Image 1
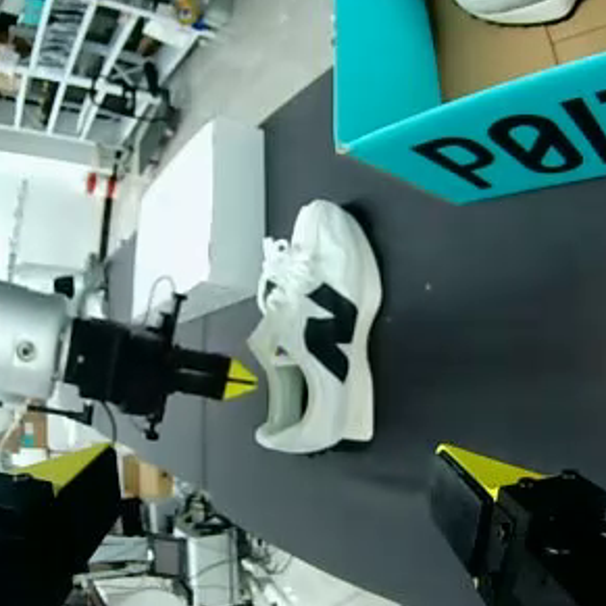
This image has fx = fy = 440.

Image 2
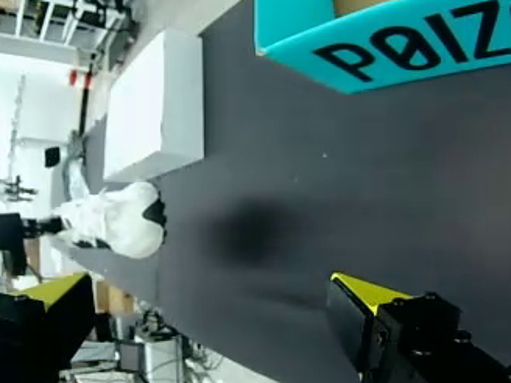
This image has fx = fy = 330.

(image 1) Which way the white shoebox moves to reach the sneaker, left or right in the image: right.
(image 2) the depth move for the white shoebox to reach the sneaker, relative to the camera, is closer
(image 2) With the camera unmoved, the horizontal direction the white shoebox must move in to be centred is right.
